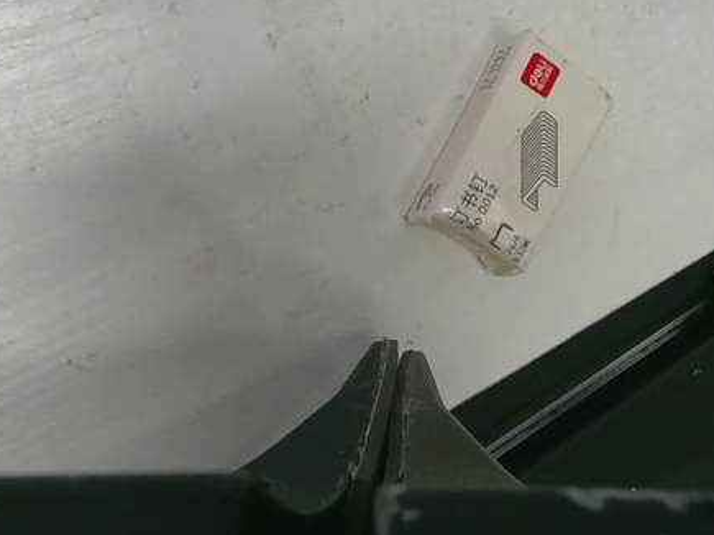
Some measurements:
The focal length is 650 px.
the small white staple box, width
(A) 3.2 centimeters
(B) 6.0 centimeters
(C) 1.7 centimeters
(A)
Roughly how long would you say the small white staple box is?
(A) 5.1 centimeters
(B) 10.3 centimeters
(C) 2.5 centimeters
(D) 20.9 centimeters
(A)
